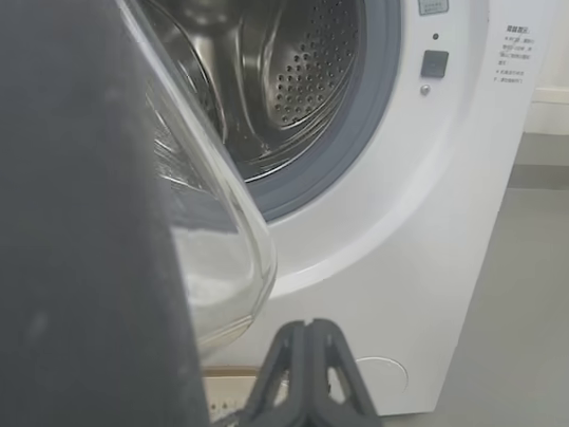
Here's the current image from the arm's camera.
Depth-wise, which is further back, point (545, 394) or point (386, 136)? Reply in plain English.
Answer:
Of point (545, 394) and point (386, 136), the one farther from the camera is point (545, 394).
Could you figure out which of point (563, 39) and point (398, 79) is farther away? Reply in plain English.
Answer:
Between point (563, 39) and point (398, 79), the more distant from the lens is point (563, 39).
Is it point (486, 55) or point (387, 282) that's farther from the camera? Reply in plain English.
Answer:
Seen from the camera, of point (486, 55) and point (387, 282) the further one is point (387, 282).
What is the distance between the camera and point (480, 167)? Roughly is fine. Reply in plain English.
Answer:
The photo places point (480, 167) at a depth of 474 millimeters.
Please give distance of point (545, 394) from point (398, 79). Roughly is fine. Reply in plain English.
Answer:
As the crow flies, point (545, 394) to point (398, 79) is 529 millimeters.
